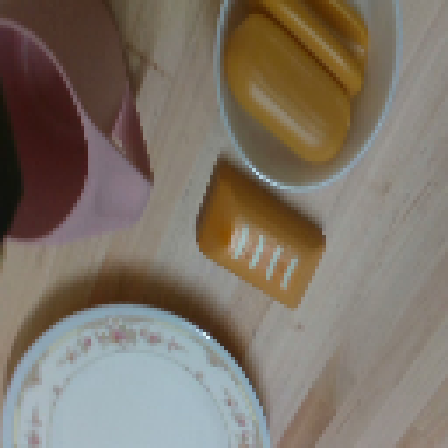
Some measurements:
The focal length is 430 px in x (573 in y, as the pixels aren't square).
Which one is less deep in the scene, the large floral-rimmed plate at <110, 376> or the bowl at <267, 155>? Pretty sure it's the bowl.
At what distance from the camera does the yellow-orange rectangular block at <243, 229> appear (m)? Somewhere near 0.313 m.
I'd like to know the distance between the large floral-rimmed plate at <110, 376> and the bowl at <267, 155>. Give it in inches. About 8.1 in.
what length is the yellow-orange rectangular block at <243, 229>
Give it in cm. 9.0 cm or so.
